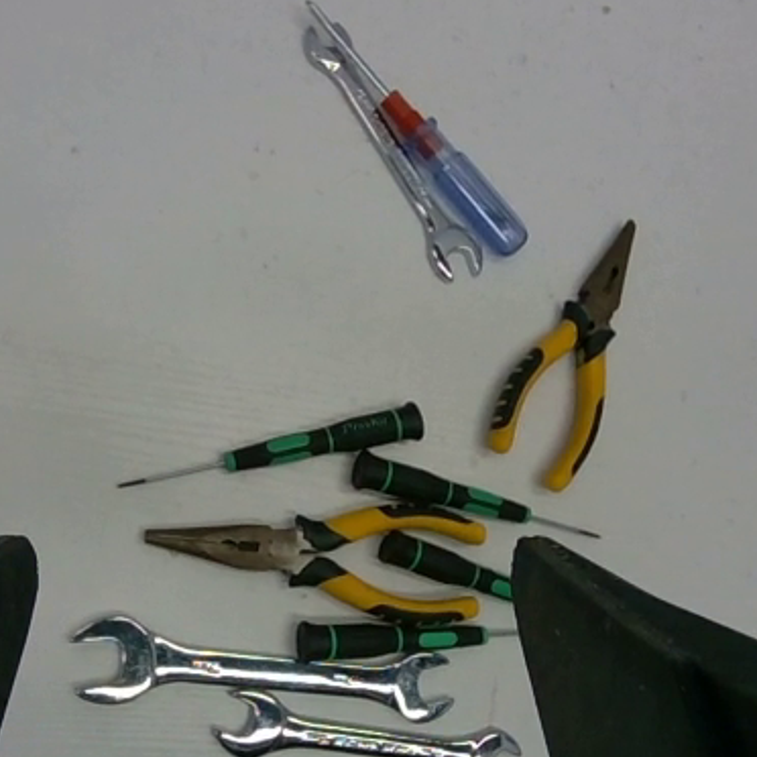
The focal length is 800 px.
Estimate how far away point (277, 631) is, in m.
0.367
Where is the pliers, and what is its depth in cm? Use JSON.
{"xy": [585, 332], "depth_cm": 42.4}
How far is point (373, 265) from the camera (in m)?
0.399
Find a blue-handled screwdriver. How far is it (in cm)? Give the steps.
Pixel: (448, 167)
Edge pixels: (319, 26), (518, 246)
Size in pixels = √((518 - 319)² + (246 - 26)²) = 297 px
Actual size ≈ 15.2 cm
Depth = focal length × actual size / size in pixels = 800 × 15.2 / 297 = 40.9 cm
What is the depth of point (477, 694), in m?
0.396
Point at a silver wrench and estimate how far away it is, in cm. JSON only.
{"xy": [448, 239], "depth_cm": 41.2}
